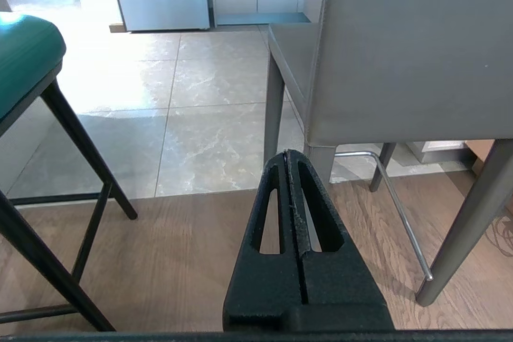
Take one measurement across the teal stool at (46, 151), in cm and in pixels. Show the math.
True size: about 58.9 cm
Edges: (46, 21), (46, 316)
Size in the image = 316 - 21 = 295 px
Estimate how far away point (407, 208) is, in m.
1.05
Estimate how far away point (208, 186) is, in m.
1.10
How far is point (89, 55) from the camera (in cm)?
194.1
